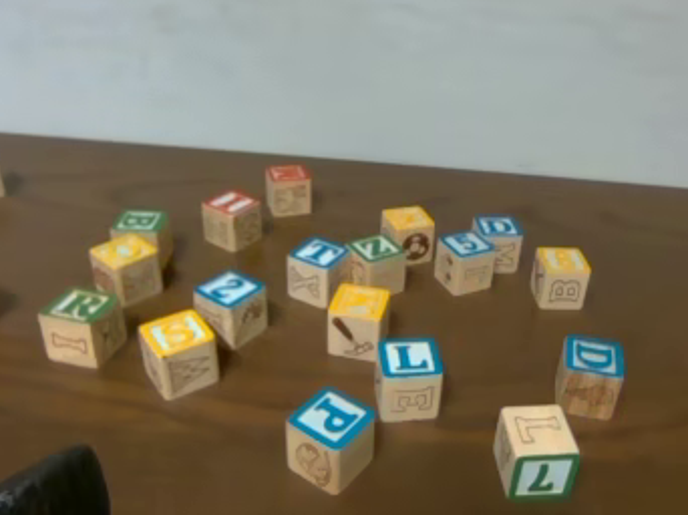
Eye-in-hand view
Image-frame direction for moving the block located at (334, 421) into line with the gripper: left or right?
Answer: right
Hey, how would you shift the yellow-faced cube located at (178, 338) so it ends up where the blue-edged cube located at (409, 367) is? Use the camera's left/right, up/down and forward/back. [centimetres] Count right and up and forward as positive.
Answer: (11.7, -1.3, -0.7)
Direction in the image for moving the yellow-faced cube located at (178, 338) to the block located at (334, 421)? Answer up or down.
Answer: down
If the gripper travels 20 cm the way it's pointing, do its fingertips pass the point level with the block located at (334, 421)?
Answer: Yes.
